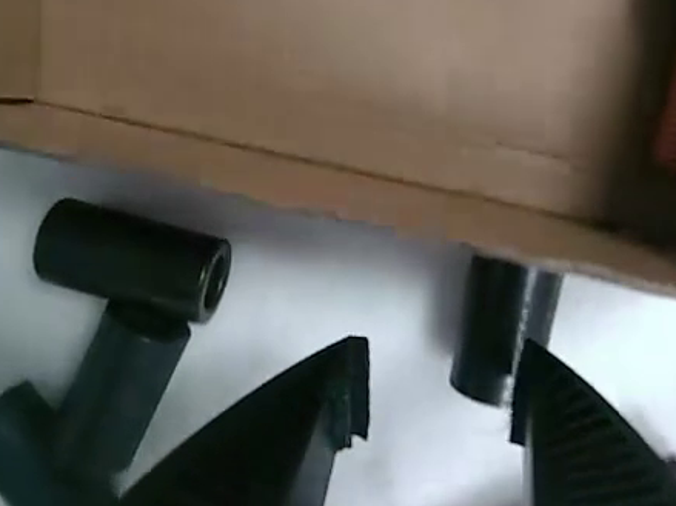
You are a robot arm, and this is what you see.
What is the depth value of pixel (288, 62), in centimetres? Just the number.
13.9
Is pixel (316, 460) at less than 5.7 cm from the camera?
No
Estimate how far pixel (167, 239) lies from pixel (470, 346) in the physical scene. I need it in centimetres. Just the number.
6.2
